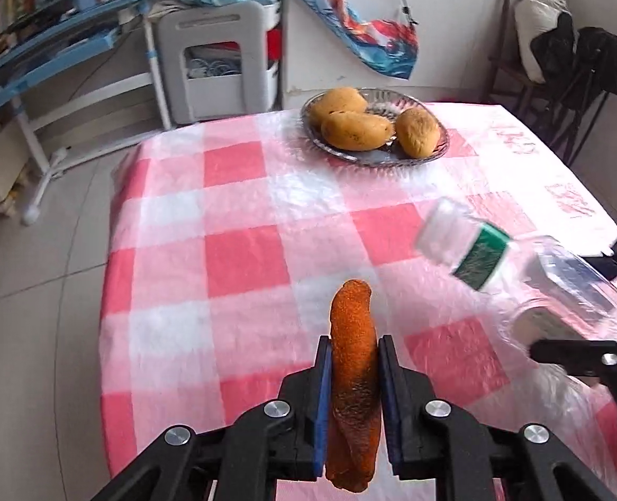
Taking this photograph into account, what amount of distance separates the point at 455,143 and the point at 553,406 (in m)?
0.283

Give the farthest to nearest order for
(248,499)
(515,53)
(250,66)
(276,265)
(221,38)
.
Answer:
(515,53) → (250,66) → (221,38) → (276,265) → (248,499)

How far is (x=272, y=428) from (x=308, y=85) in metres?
1.211

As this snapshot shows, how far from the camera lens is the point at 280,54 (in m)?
0.969

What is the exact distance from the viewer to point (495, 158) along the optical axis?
0.309 metres

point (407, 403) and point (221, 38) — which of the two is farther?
point (221, 38)

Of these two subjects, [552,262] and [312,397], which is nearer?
[312,397]

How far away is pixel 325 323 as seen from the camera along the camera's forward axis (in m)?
0.194

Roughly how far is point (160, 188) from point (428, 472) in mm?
284

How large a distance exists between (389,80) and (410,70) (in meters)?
0.106

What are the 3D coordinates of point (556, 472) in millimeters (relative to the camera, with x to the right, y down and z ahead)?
(51, 47, 41)

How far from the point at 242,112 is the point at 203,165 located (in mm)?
869

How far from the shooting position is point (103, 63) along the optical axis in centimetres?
91.1

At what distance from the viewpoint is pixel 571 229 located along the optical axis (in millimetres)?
244

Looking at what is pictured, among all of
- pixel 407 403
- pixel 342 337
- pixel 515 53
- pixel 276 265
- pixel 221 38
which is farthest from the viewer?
pixel 515 53

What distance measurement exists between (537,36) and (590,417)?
3.992ft

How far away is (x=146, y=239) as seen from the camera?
0.763 feet

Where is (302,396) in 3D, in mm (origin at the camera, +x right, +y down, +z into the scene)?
(-2, 39, 82)

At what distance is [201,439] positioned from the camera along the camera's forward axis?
6.9 centimetres

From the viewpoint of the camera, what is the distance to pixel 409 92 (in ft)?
3.949

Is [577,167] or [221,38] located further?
[577,167]

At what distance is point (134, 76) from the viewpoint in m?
0.882

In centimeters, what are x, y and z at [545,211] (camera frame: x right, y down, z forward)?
(23.2, -4.2, 26.0)
